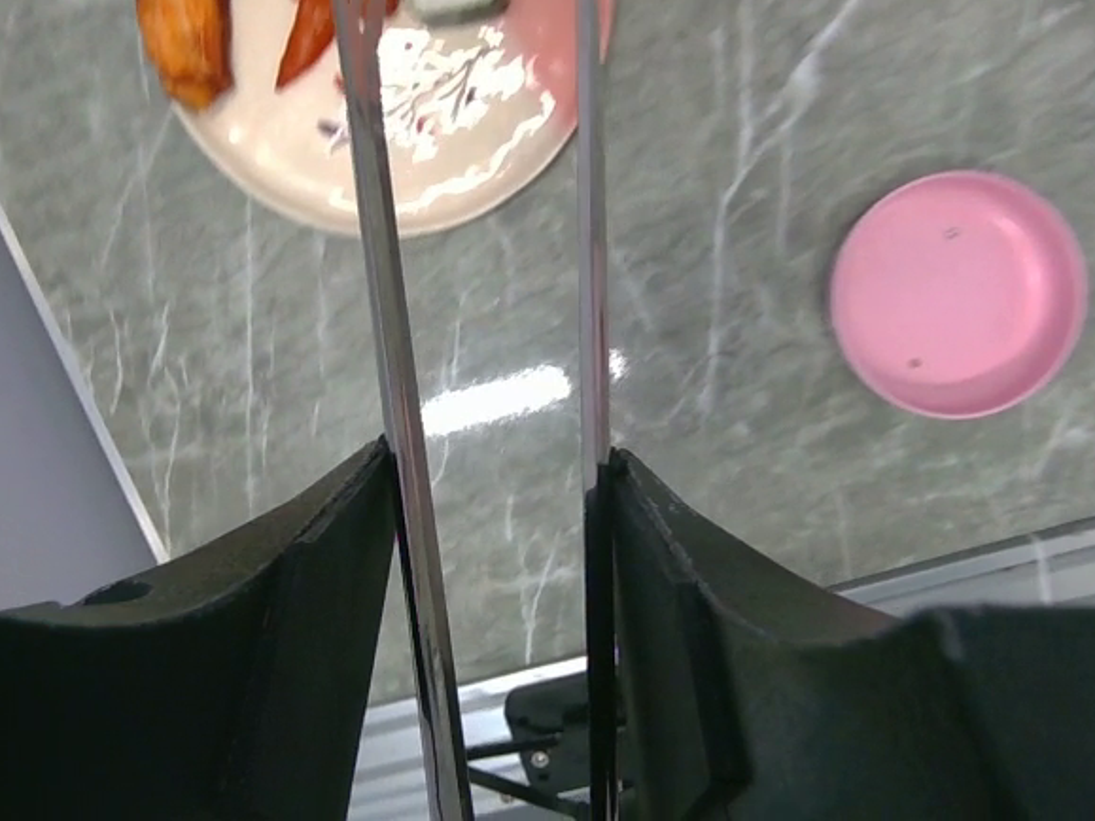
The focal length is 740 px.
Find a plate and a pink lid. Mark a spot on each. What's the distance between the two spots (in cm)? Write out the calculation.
Plate: at (479, 161), depth ≈ 34.6 cm
Pink lid: at (959, 292), depth ≈ 35.4 cm
Offset in the image plane ≈ 23.8 cm
Depth offset = 35.4 - 34.6 = 0.8 cm
Distance = sqrt(offset in the image plane^2 + depth offset^2) = sqrt(23.8^2 + 0.8^2) = 23.8 cm
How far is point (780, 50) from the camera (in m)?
0.34
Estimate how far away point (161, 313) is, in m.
0.38
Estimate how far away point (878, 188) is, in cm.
35.2
